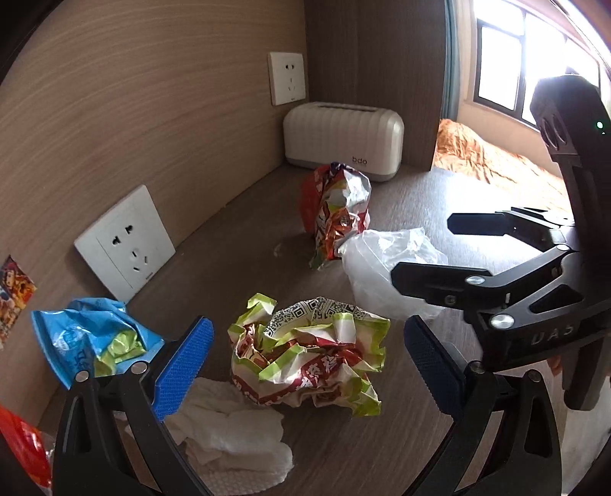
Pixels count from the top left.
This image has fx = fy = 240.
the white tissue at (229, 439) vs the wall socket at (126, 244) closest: The white tissue.
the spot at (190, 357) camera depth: 8.3 centimeters.
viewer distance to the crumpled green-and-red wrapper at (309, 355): 9.4 centimeters.
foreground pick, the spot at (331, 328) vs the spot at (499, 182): The spot at (331, 328).
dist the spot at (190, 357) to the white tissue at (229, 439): 7.5 centimeters.
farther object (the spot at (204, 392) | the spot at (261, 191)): The spot at (261, 191).
